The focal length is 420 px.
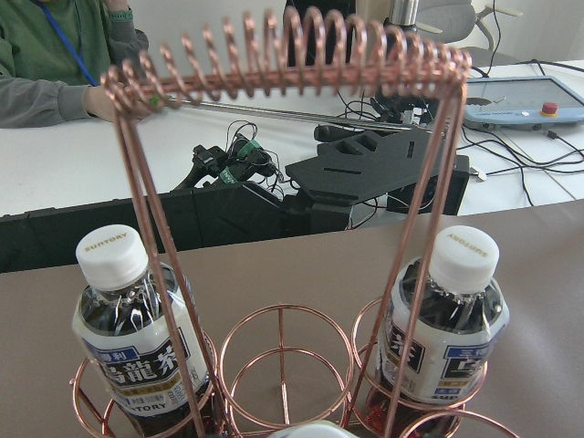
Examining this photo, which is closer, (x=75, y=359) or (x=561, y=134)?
(x=75, y=359)

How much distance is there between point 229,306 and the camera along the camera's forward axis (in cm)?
44.0

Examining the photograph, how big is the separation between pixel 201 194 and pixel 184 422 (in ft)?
1.008

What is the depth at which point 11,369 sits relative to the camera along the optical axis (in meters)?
0.387

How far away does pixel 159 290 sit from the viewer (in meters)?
0.138

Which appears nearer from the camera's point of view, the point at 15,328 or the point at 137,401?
the point at 137,401

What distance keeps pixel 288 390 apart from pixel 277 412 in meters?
0.022

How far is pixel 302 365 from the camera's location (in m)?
0.389

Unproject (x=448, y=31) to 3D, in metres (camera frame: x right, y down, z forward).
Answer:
(0.773, -0.942, 2.100)

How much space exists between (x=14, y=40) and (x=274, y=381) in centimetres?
108.4

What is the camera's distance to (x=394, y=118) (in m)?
0.830

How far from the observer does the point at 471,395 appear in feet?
0.847

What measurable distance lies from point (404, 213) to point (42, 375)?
53.9cm

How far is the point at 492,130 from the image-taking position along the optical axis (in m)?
0.917

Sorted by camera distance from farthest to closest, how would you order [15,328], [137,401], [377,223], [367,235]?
1. [377,223]
2. [367,235]
3. [15,328]
4. [137,401]

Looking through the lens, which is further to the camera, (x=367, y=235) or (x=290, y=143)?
(x=290, y=143)

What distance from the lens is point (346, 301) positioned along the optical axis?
44.4 cm

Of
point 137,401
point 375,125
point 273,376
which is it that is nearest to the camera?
point 137,401

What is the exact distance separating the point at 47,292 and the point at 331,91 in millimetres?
820

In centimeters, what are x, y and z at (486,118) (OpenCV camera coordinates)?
(40.8, -21.7, 89.1)

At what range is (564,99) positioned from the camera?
960 millimetres

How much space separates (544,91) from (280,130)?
0.632m

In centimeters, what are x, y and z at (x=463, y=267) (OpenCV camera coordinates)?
(8.2, 2.2, 20.4)
